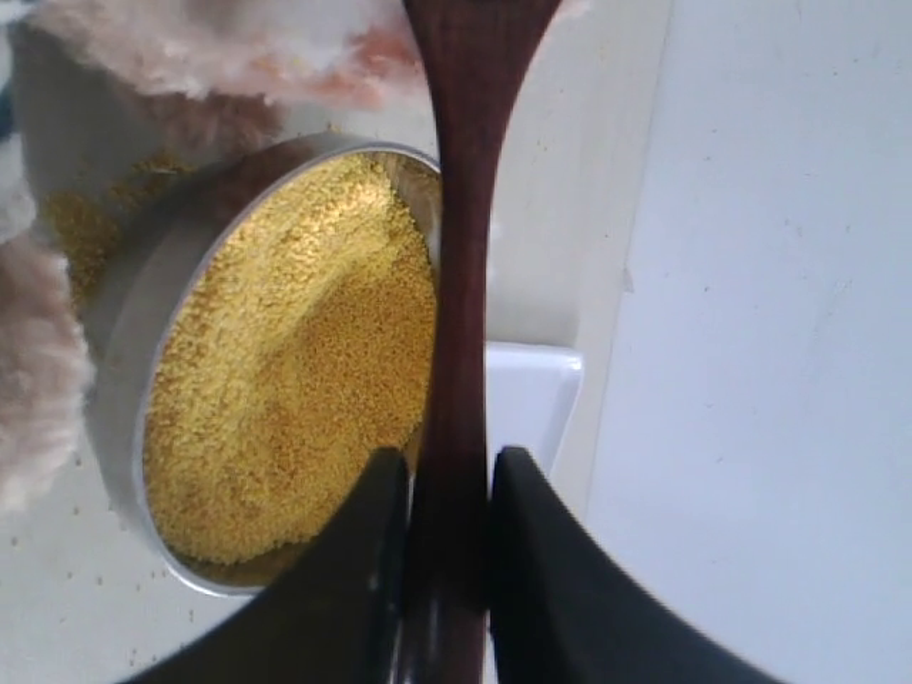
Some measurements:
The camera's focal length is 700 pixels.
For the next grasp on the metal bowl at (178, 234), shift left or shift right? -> Left.
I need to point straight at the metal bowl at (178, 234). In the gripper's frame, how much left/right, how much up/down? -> 0.062 m to the left; 0.032 m up.
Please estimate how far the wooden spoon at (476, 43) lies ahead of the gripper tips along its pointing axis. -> 0.011 m.
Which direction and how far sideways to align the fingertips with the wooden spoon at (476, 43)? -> 0.004 m to the right.
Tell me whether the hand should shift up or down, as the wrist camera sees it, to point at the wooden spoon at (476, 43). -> Up.
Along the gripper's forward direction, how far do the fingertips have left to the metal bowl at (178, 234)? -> 0.059 m.
